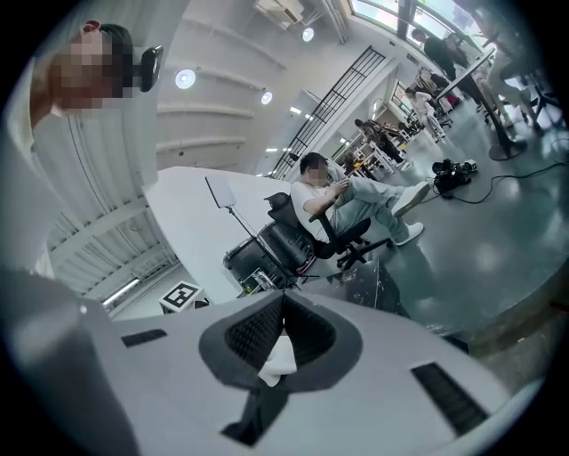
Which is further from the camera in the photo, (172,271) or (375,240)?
(172,271)

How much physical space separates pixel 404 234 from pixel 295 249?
5.482ft

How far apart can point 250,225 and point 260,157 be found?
591.8 cm

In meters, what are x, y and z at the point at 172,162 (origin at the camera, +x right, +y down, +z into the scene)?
(-4.530, -2.599, 4.291)

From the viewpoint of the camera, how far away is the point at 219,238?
1721mm

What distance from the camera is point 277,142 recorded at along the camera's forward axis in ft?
20.936

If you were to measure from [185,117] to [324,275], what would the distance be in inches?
250.60

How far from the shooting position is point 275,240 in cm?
237.0

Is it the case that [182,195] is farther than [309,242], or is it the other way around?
[182,195]

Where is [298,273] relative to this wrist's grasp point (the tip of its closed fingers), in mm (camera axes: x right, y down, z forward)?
(257, 757, 2090)

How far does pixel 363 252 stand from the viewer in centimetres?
118.9

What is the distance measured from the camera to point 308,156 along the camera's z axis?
108.7cm

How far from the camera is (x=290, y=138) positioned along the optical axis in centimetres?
609.9

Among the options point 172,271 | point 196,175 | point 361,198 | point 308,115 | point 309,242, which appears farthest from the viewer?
point 308,115

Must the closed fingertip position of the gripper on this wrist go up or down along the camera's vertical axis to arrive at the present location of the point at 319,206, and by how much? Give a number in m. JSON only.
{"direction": "up", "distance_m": 0.193}

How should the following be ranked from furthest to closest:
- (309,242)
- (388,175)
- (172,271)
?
(172,271) → (388,175) → (309,242)

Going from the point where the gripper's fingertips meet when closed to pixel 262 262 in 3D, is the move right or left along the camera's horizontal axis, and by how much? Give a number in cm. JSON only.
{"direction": "left", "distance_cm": 27.9}

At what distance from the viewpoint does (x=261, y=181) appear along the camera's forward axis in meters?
3.829

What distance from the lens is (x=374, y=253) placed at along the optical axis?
120.3cm

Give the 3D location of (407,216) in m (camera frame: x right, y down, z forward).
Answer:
(1.343, -0.099, 1.150)

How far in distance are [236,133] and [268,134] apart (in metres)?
1.685

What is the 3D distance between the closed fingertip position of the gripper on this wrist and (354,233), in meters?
1.037

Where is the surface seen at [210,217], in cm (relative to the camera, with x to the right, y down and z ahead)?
(-105.8, -11.9, 180.3)

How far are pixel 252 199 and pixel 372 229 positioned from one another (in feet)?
8.119

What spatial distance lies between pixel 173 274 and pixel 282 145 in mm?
7363

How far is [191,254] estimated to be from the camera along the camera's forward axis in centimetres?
128.6

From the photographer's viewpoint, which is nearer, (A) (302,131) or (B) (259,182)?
(B) (259,182)
